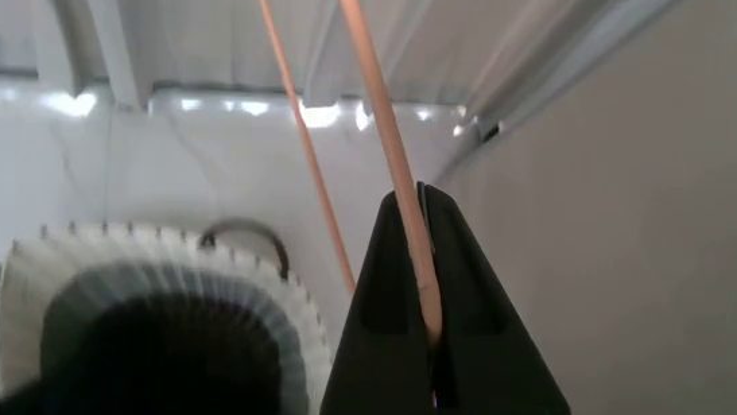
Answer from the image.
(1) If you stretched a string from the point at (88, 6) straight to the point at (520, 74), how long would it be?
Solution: 1154 mm
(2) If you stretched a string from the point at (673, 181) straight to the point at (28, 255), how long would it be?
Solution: 1055 mm
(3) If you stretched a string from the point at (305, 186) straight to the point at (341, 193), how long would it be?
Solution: 110 mm
